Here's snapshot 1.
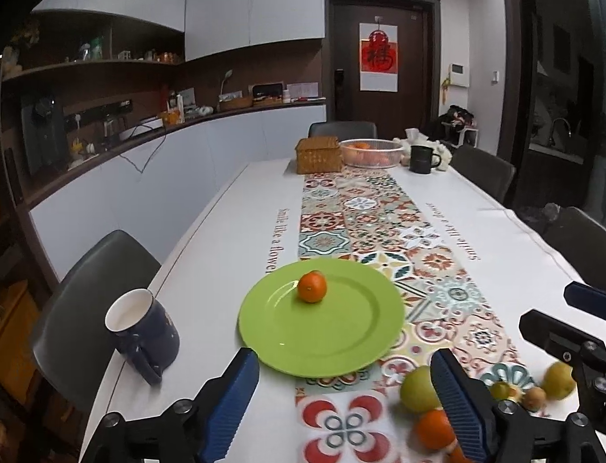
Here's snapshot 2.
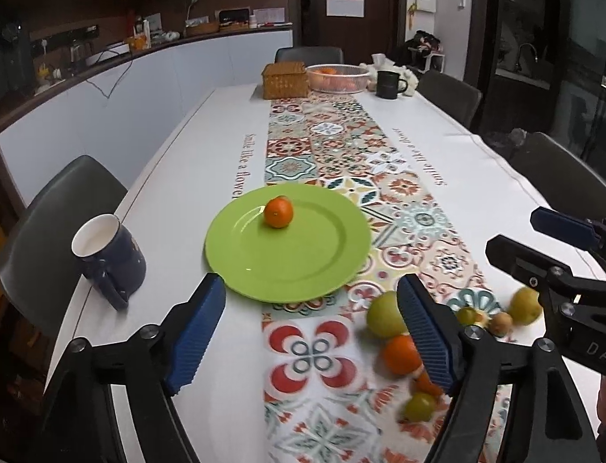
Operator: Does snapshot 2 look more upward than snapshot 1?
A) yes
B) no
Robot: B
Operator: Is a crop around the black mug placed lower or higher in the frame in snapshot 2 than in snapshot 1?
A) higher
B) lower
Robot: A
